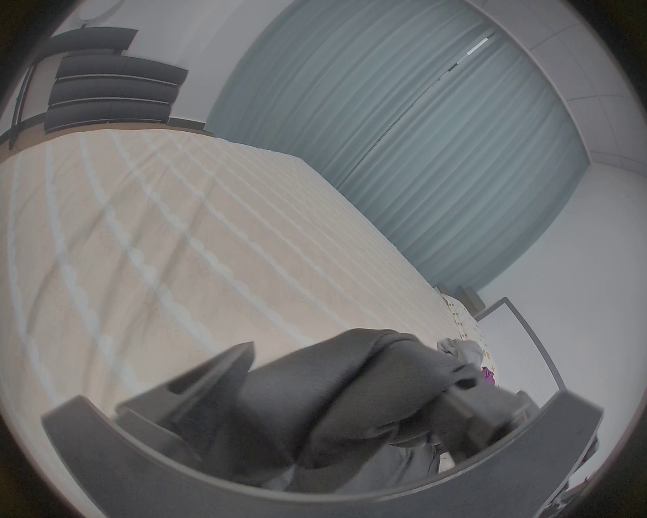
Work out how far the point at (247, 305) is from the camera's viewpoint. Measure in meters. Round it.
0.20 m
Which is the far one, the point at (168, 274) or the point at (443, 220)?
the point at (443, 220)
Which has the larger depth value, the point at (217, 154) or the point at (392, 165)?
the point at (392, 165)
Give me the range from the camera to the point at (267, 128). Measure in meters. Round it.
1.31 m
Roughly how far is the point at (392, 165) from the point at (267, 128) in the actual scene? Measure in meters. Round it.
1.13 m
